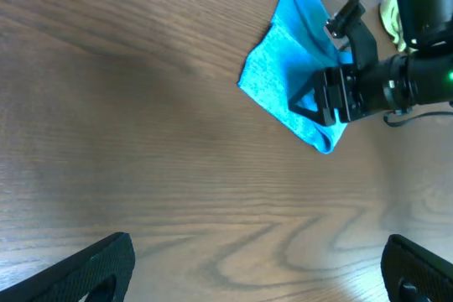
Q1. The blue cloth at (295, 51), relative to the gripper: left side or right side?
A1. right

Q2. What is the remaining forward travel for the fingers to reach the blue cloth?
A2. approx. 0.37 m

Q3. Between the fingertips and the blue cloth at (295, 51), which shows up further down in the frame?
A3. the fingertips

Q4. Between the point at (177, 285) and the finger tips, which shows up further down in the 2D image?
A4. the point at (177, 285)

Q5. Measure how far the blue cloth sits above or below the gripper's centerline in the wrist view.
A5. 0.03 m up

